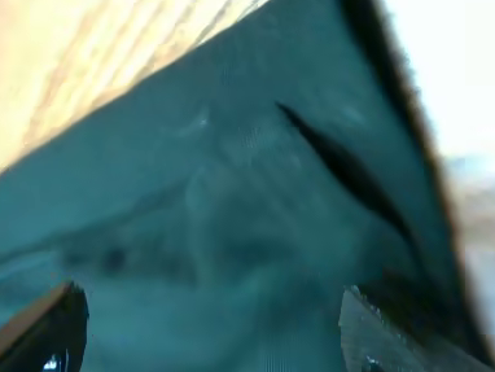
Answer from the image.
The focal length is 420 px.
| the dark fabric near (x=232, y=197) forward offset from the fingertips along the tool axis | 49 millimeters |
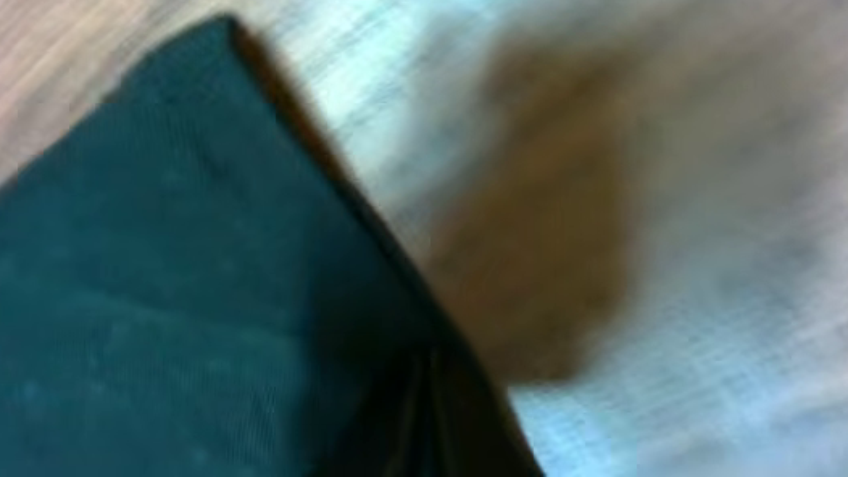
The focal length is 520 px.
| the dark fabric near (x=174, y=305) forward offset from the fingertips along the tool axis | 13 millimeters |
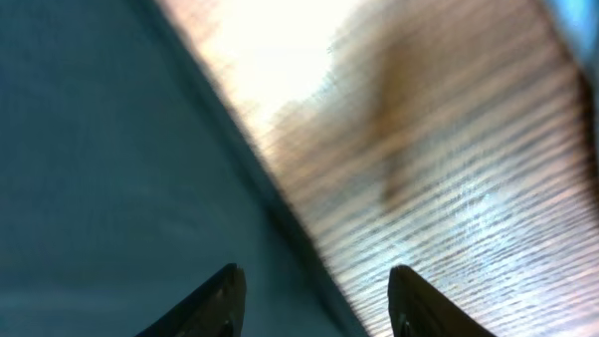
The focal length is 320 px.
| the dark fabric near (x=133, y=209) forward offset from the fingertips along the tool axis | 40 millimeters |
